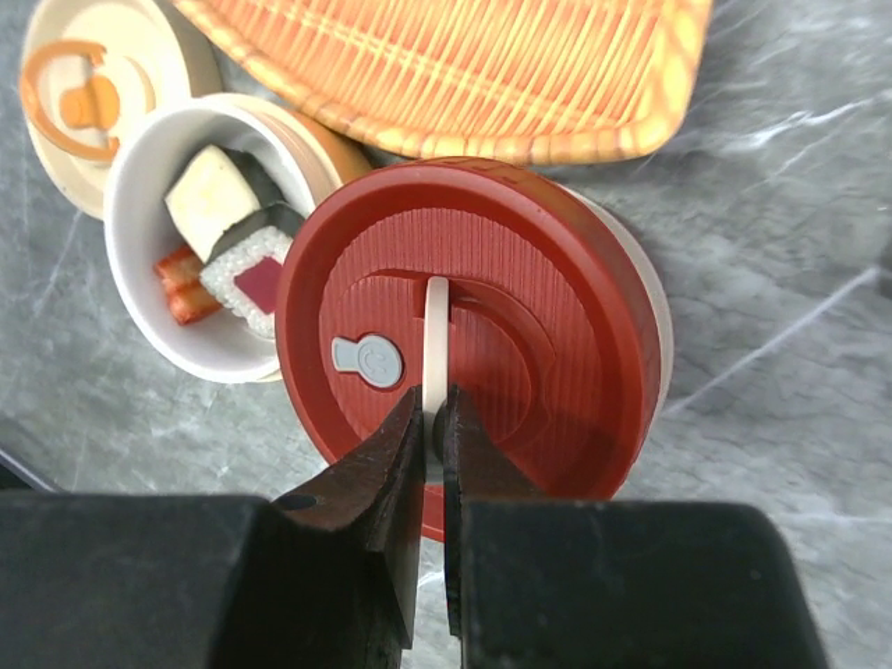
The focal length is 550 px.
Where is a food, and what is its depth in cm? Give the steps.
Position in the image: (190, 303)
Edge pixels: (171, 253), (200, 318)
Size in pixels = sqrt((200 - 171)**2 + (318 - 253)**2) = 71 px
True size ~ 3.2 cm
Depth = focal length * true size / size in pixels = 550 * 3.2 / 71 = 24.8 cm
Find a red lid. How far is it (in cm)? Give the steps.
Position in the image: (552, 324)
Edge pixels: (280, 290), (658, 348)
Size in pixels = sqrt((658 - 280)**2 + (348 - 290)**2) = 382 px
True size ~ 10.7 cm
Depth = focal length * true size / size in pixels = 550 * 10.7 / 382 = 15.4 cm
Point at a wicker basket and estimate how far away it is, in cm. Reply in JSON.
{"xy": [540, 82], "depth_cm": 19.0}
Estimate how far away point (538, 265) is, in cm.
14.0
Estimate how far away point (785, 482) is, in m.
0.208
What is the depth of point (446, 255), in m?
0.148
